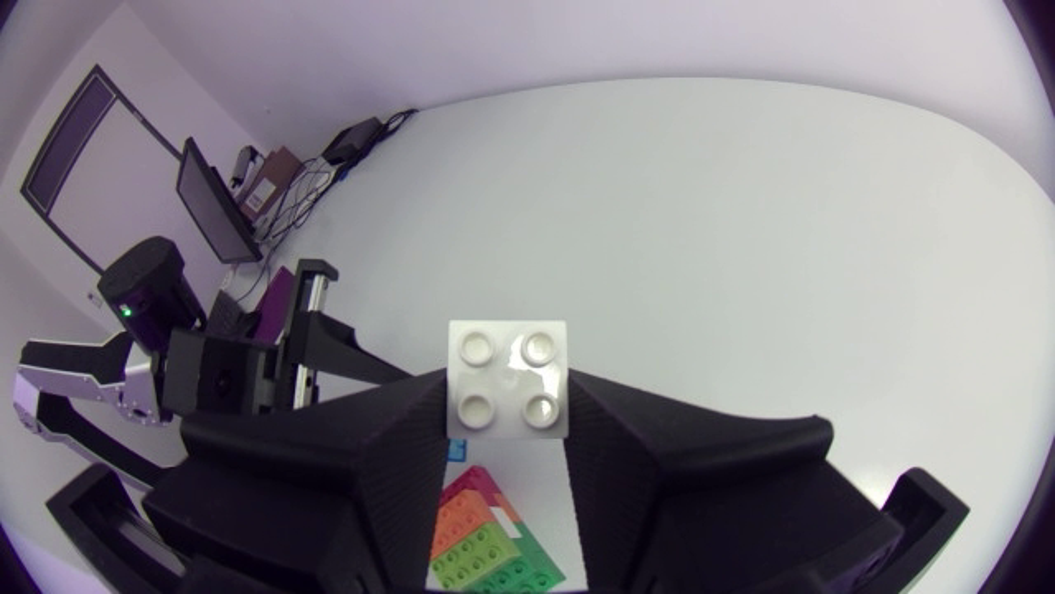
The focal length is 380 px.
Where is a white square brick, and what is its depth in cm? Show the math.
Location: (506, 355)
Edges: (507, 322), (507, 438)
Apparent size = 438 - 322 = 116 px
Actual size ≈ 3.1 cm
Distance from the camera = focal length · actual size / apparent size = 380 · 3.1 / 116 = 10.2 cm
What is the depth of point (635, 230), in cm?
36.6
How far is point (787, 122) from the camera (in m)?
0.331
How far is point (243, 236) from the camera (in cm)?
75.6
